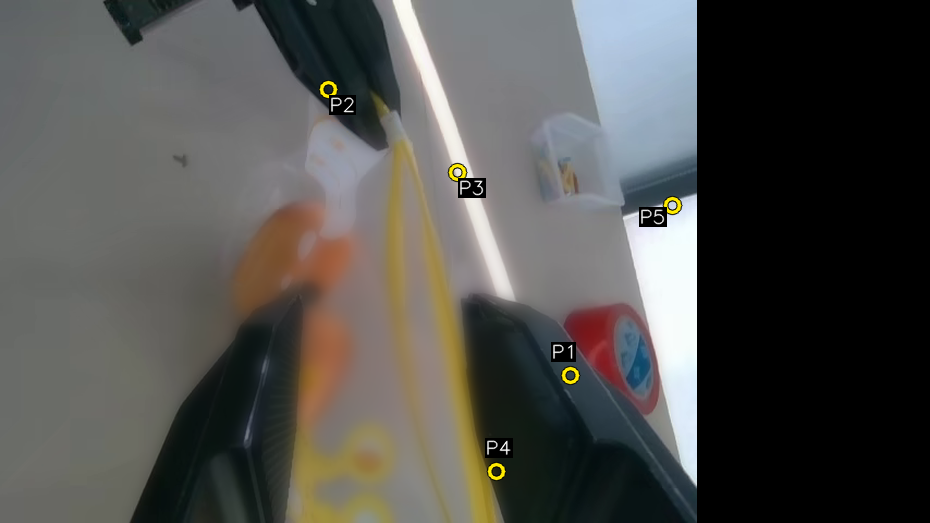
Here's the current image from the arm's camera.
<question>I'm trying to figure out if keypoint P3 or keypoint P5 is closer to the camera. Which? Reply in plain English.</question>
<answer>Keypoint P3, I think.</answer>
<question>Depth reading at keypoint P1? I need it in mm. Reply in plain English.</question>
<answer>The camera is 64 millimetres from keypoint P1.</answer>
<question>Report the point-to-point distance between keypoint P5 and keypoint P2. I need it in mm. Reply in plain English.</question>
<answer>Around 934 millimetres.</answer>
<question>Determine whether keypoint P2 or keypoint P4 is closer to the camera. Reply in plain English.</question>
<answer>Keypoint P4 is nearer the lens.</answer>
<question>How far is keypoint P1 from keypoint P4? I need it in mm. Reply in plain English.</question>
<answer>It's about 27 millimetres.</answer>
